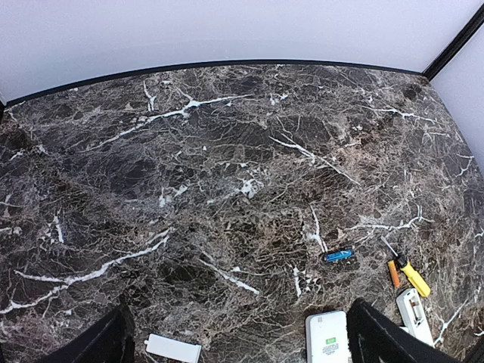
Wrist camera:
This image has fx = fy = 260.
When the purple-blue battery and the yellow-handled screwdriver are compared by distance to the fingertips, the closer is the purple-blue battery.
